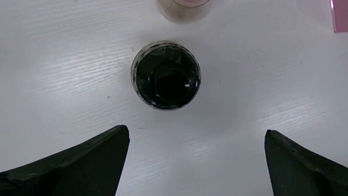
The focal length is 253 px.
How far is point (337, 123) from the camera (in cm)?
38.3
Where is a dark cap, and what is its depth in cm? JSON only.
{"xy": [165, 75], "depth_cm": 18.3}
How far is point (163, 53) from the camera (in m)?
0.204
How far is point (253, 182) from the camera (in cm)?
37.2
